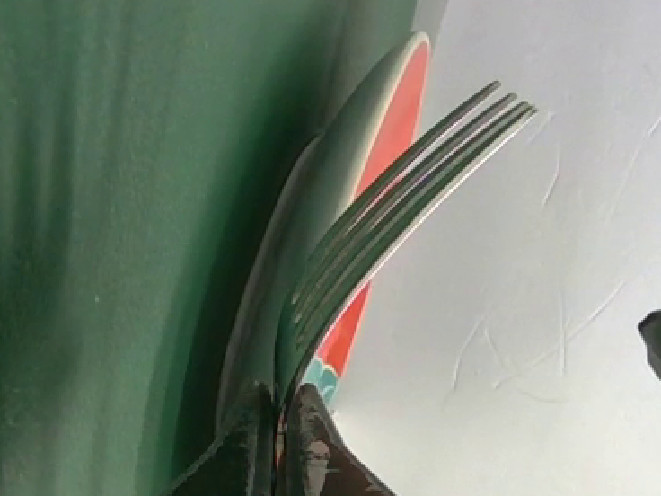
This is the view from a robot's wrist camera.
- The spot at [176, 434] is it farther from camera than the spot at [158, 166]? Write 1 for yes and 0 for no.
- 1
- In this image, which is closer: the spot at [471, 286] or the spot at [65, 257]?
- I'd say the spot at [65, 257].
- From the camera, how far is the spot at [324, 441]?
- Roughly 105 mm from the viewpoint.
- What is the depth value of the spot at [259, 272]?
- Close to 230 mm.
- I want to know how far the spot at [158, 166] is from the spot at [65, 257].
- roughly 33 mm
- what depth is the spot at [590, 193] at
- It's 852 mm away.
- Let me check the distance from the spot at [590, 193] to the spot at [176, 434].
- roughly 721 mm
